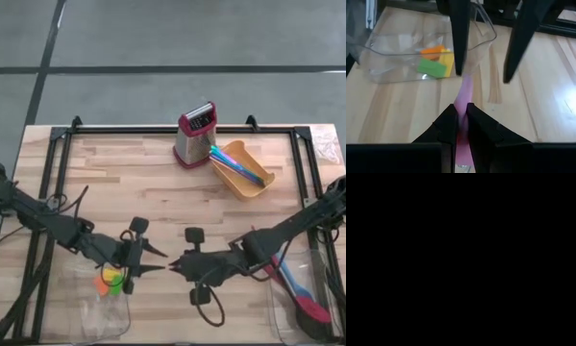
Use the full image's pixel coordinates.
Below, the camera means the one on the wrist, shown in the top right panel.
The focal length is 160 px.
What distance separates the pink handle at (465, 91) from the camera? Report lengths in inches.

4.3 in.

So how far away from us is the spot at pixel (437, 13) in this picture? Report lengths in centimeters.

46.4 cm.

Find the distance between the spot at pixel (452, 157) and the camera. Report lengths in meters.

0.063 m.

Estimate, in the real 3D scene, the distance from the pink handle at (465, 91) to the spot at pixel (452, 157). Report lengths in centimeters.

5.3 cm.

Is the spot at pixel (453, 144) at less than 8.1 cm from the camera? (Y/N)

Y.

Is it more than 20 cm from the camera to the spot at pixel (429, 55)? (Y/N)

Y.

